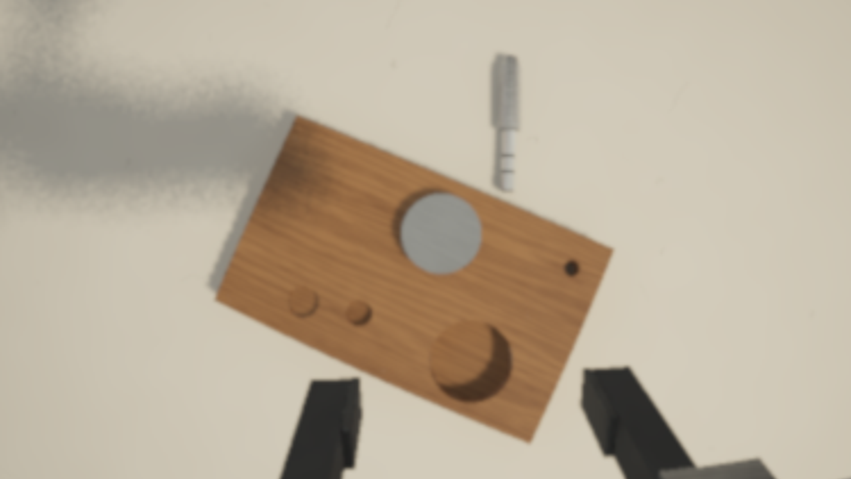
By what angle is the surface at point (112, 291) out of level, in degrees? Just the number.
0
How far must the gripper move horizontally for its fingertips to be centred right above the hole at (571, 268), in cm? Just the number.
5.8
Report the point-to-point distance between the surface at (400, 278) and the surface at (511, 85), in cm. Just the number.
10.4
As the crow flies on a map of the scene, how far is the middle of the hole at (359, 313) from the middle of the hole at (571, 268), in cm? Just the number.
9.7
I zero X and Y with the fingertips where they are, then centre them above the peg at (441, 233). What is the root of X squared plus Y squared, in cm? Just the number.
4.9
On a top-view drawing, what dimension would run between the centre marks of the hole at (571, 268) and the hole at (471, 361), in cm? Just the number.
6.1
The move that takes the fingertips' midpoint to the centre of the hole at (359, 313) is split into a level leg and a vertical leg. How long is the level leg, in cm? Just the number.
4.9
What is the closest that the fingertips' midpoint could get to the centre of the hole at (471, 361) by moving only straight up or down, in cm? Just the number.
0.9
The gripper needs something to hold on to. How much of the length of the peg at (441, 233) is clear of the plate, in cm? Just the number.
0.8
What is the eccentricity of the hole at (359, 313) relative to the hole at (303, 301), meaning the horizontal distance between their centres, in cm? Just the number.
2.6
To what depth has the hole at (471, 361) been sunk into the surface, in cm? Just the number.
1.4
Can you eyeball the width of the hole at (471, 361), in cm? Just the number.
3.7
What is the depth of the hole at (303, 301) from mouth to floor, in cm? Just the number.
0.3
